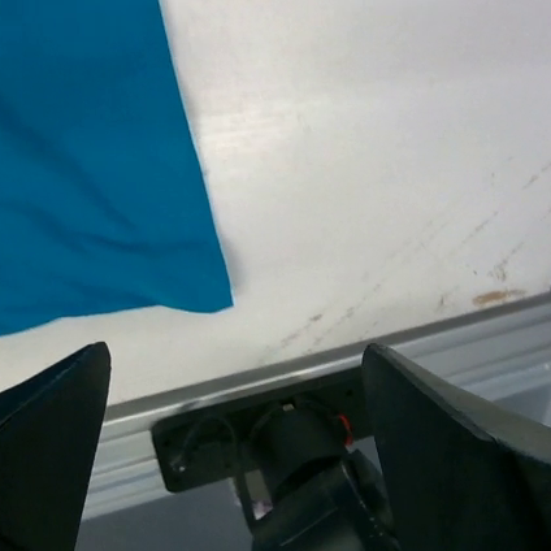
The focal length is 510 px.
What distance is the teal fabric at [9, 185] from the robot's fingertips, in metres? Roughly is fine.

~0.18 m.

